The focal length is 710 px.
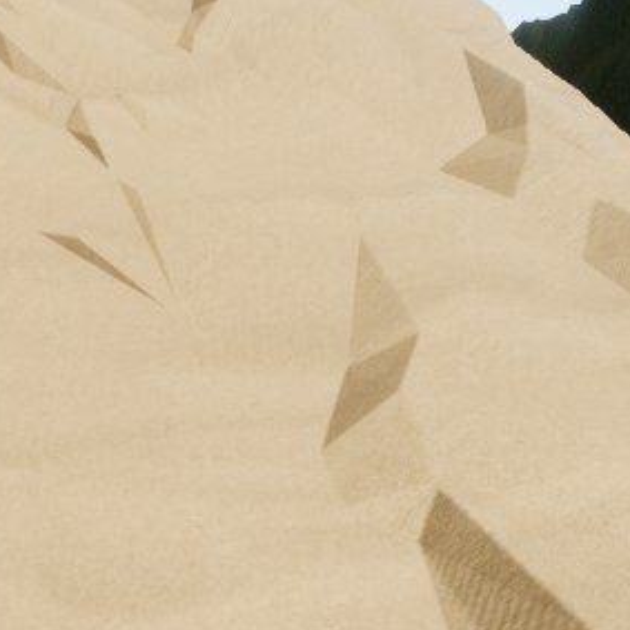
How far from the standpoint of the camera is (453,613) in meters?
2.38

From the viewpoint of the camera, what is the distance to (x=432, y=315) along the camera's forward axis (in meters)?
3.29

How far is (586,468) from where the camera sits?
2489 millimetres

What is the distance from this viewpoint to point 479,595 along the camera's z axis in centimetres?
235

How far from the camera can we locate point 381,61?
459 centimetres

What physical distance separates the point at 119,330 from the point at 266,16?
2401mm

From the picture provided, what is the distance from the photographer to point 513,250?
3.70 meters

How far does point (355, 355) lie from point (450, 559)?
3.88 ft

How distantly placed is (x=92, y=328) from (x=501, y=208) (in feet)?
7.50

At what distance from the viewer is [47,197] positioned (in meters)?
3.76

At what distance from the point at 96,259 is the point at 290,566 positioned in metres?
1.88

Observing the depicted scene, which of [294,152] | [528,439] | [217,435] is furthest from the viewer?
[294,152]

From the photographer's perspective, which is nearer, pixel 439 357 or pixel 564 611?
pixel 564 611

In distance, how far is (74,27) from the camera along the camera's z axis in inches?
168

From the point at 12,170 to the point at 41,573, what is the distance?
88.2 inches

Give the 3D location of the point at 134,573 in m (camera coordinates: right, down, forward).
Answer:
(-0.65, 0.91, 2.44)

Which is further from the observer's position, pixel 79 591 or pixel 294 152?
pixel 294 152

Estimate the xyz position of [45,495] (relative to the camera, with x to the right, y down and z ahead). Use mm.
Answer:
(-1067, 708, 2678)

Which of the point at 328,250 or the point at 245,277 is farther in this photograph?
the point at 328,250

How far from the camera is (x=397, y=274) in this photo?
356 cm

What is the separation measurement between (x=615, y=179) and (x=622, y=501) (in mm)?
2137

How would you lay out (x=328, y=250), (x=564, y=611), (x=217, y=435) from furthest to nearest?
(x=328, y=250), (x=217, y=435), (x=564, y=611)

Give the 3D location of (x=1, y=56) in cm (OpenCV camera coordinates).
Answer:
(-195, -160, 417)
